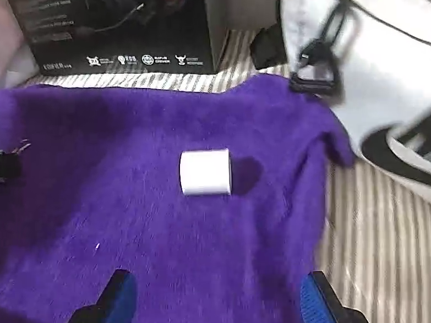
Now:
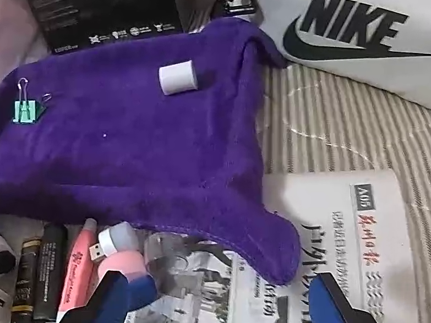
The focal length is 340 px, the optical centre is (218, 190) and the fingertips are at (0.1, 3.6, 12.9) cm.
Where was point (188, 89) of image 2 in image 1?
[218, 193]
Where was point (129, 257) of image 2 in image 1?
out of view
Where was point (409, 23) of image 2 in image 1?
out of view
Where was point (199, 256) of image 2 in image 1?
out of view
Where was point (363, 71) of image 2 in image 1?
out of view
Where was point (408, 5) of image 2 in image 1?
out of view
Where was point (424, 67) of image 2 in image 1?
out of view
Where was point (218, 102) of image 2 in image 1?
[262, 227]
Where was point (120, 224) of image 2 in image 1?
out of view
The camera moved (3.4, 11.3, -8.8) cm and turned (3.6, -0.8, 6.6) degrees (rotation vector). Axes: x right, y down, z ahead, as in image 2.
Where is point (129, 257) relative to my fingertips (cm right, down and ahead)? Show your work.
Match in image 1: out of view, so can't triangulate
Depth ~ 20.9 cm
Right of the camera ~ -5.7 cm
Down from the camera ~ 4.3 cm
Offset = (right, down, depth) - fingertips = (-5.7, 4.3, 20.9) - (0.1, 3.6, 12.9) = (-5.8, 0.7, 8.0) cm
Would the fingertips close on that exact spot? no
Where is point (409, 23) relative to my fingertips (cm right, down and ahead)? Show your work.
Match in image 1: out of view, so can't triangulate
Depth ~ 20.9 cm
Right of the camera ~ 14.7 cm
Down from the camera ~ -12.9 cm
Offset = (right, down, depth) - fingertips = (14.7, -12.9, 20.9) - (0.1, 3.6, 12.9) = (14.6, -16.5, 8.0) cm
Would the fingertips close on that exact spot? no
